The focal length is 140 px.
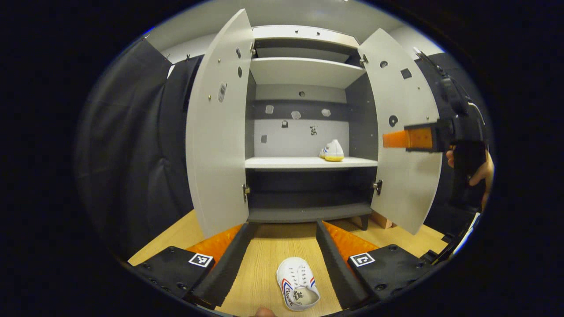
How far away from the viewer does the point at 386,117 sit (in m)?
0.384

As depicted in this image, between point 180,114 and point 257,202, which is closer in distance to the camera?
point 257,202

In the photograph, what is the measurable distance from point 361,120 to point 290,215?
1.850 ft

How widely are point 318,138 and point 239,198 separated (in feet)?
1.652

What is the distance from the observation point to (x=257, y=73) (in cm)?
50.0

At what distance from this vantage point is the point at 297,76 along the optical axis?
1.738 feet

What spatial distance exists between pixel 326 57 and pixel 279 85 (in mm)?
318

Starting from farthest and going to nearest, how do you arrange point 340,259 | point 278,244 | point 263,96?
point 263,96 → point 278,244 → point 340,259

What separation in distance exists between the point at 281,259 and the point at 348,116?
0.816m

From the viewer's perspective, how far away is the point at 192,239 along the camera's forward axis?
0.395 m

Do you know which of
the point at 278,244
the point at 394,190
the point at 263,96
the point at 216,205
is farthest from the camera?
the point at 263,96

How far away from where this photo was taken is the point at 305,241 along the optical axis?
18.94 inches

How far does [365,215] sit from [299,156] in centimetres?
44.9

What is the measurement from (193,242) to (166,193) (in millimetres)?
592

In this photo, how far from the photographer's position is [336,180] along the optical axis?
741mm

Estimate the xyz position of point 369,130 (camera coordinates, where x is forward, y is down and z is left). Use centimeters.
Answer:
(51.4, -14.6, -37.8)

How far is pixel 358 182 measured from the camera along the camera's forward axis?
619mm

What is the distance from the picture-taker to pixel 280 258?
15.17 inches

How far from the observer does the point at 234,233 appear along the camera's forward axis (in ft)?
0.404

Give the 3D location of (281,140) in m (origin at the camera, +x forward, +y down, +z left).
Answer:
(0.681, -0.111, 0.004)

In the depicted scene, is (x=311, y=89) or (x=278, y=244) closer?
(x=278, y=244)

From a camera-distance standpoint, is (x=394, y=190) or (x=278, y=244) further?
(x=278, y=244)

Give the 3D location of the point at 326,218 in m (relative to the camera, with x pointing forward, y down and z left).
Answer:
(0.436, 0.230, -0.152)
